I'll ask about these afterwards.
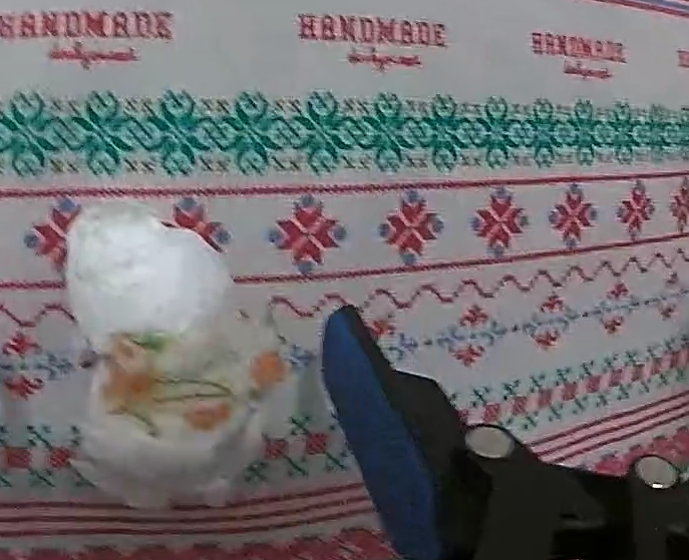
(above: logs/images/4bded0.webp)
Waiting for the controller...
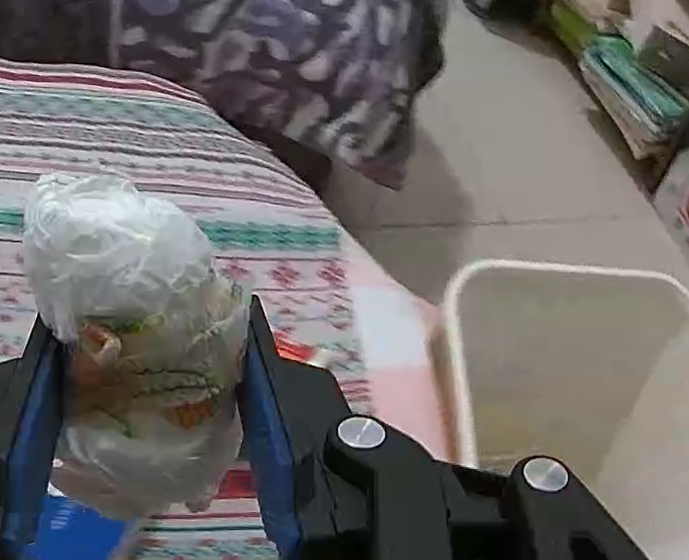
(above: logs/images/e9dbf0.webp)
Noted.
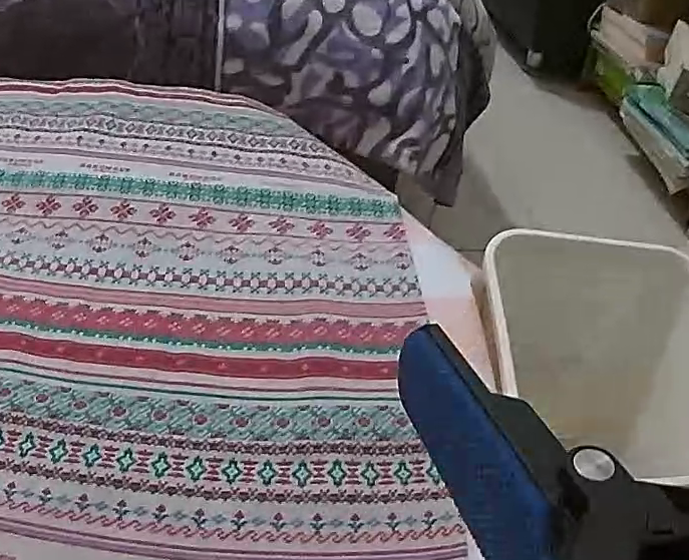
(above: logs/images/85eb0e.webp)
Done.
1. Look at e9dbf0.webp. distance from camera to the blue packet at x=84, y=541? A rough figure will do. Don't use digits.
Twenty-two centimetres.
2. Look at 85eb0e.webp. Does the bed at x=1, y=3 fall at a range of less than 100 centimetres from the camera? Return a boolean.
True
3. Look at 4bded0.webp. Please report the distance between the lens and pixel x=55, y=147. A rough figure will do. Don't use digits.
Twelve centimetres.
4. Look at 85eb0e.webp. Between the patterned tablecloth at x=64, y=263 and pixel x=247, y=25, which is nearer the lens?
The patterned tablecloth at x=64, y=263.
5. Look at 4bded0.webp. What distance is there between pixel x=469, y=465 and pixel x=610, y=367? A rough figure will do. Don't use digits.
Fourteen centimetres.
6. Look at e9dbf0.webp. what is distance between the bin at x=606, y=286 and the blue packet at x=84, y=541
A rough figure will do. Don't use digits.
Thirty-seven centimetres.
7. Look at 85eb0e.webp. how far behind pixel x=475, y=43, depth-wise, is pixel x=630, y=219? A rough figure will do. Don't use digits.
Thirty centimetres.
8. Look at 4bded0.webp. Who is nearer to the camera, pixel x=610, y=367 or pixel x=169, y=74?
Pixel x=169, y=74.
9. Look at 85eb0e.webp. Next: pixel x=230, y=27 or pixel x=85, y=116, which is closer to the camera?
Pixel x=85, y=116.
